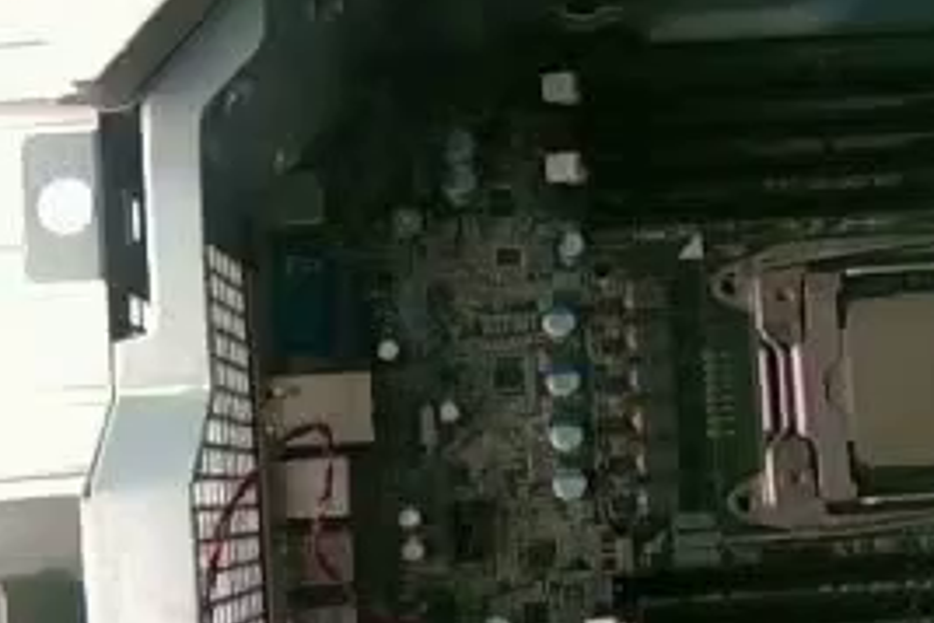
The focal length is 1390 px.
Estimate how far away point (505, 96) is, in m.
0.357
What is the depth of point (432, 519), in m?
0.353
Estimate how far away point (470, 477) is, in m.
0.355
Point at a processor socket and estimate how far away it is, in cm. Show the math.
Pixel: (918, 358)
Endpoints: (906, 240), (929, 515)
Size in pixels = √((929 - 906)² + (515 - 240)²) = 276 px
True size ≈ 7.1 cm
Depth = focal length × true size / size in pixels = 1390 × 7.1 / 276 = 35.8 cm
